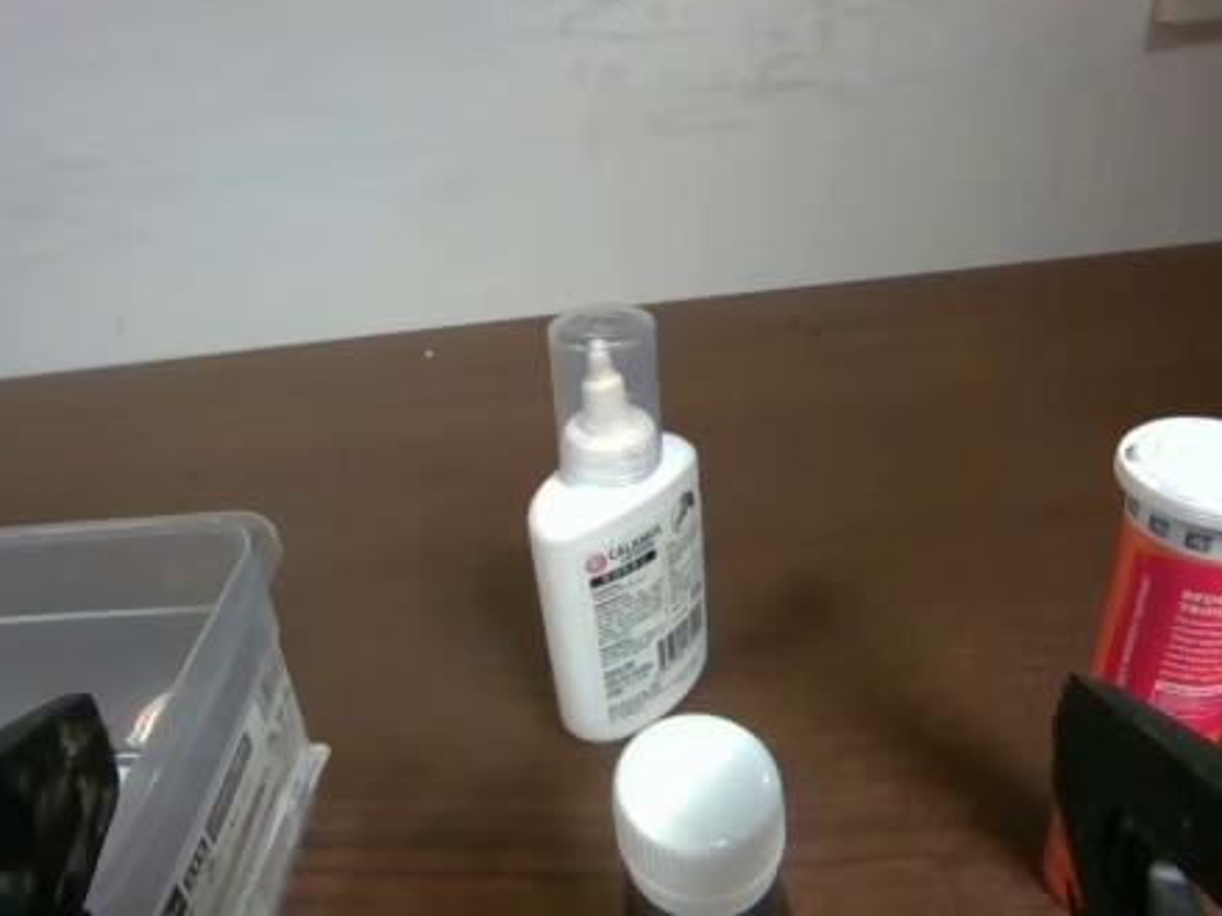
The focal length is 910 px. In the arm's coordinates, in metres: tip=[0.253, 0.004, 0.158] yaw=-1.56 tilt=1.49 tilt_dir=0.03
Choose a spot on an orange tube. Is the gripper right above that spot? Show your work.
Orange tube: at (1195, 583)
Going straight down, the gripper lands: below the picture
Gap right in the picture ≈ 0.117 m
Gap up in the picture ≈ 0.069 m
Picture right, in the arm's axes = (cos(yaw), sin(yaw)) = (cos(-1.56), sin(-1.56)) = (0.011, -1.000)
Picture up, in the arm's axes = (-sin(yaw), cos(yaw)) = (1.000, 0.011)
Move = gap right × picture right + gap up × picture up = 0.117 × (0.011, -1.000) + 0.069 × (1.000, 0.011) = (0.070, -0.116) m
Target = tip + move = (0.253, 0.004) + (0.070, -0.116) = (0.323, -0.112) m
Distance to move = √(0.070² + (-0.116)²) = 0.135 m
Lined up (within 0.02 m)? 0.135 ≥ 0.02, so no
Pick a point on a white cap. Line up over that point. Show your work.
White cap: at (700, 803)
Going straight down, the gripper lands: below the picture
Gap right in the picture ≈ 0.017 m
Gap up in the picture ≈ 0.034 m
Picture right, in the arm's axes = (cos(yaw), sin(yaw)) = (cos(-1.56), sin(-1.56)) = (0.011, -1.000)
Picture up, in the arm's axes = (-sin(yaw), cos(yaw)) = (1.000, 0.011)
Move = gap right × picture right + gap up × picture up = 0.017 × (0.011, -1.000) + 0.034 × (1.000, 0.011) = (0.034, -0.017) m
Target = tip + move = (0.253, 0.004) + (0.034, -0.017) = (0.287, -0.013) m
Distance to move = √(0.034² + (-0.017)²) = 0.038 m
Already lined up (within 0.02 m)? 0.038 ≥ 0.02, so no
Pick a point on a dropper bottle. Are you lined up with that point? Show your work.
Dropper bottle: at (613, 569)
Going straight down, the gripper lands: below the picture
Gap right in the picture ≈ 0.006 m
Gap up in the picture ≈ 0.141 m
Picture right, in the arm's axes = (cos(yaw), sin(yaw)) = (cos(-1.56), sin(-1.56)) = (0.011, -1.000)
Picture up, in the arm's axes = (-sin(yaw), cos(yaw)) = (1.000, 0.011)
Move = gap right × picture right + gap up × picture up = 0.006 × (0.011, -1.000) + 0.141 × (1.000, 0.011) = (0.141, -0.004) m
Target = tip + move = (0.253, 0.004) + (0.141, -0.004) = (0.394, 0.000) m
Distance to move = √(0.141² + (-0.004)²) = 0.141 m
Lined up (within 0.02 m)? 0.141 ≥ 0.02, so no
